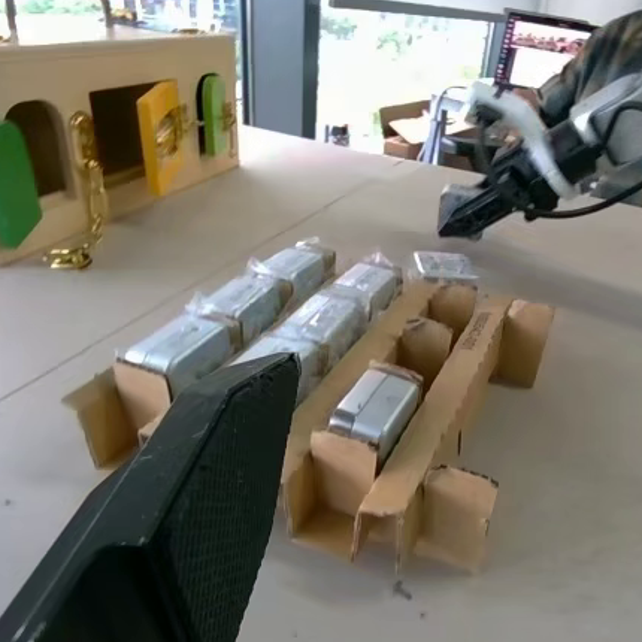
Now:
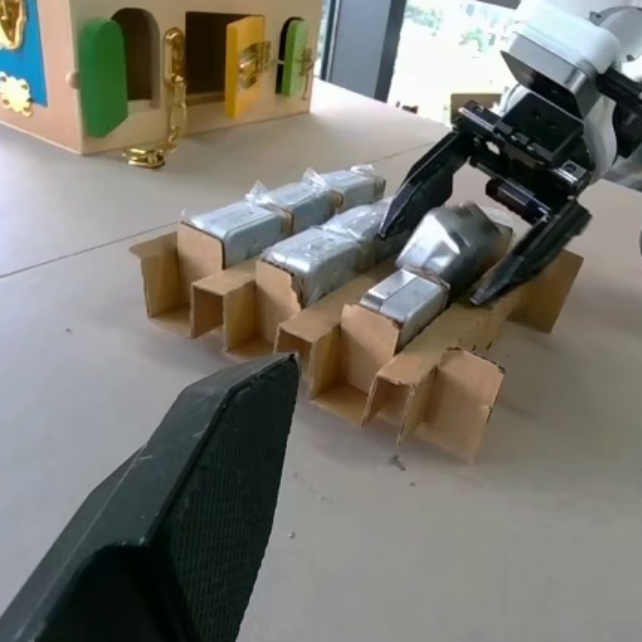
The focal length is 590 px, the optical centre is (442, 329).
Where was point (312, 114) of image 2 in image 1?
[242, 167]
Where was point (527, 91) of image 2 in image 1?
moved
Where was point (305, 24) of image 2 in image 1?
[220, 78]
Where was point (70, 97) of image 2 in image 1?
out of view
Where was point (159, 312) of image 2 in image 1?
[107, 460]
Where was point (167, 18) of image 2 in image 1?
[69, 103]
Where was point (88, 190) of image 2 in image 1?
[9, 310]
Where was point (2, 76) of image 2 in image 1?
out of view
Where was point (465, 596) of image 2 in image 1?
out of view
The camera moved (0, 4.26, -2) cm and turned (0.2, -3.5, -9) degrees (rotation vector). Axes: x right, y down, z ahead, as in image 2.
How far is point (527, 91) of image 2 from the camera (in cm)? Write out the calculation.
In image 1: it moved, so can't triangulate
Depth ≈ 29.1 cm
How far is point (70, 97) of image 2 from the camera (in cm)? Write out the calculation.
In image 1: out of view, so can't triangulate
Depth ≈ 39.6 cm
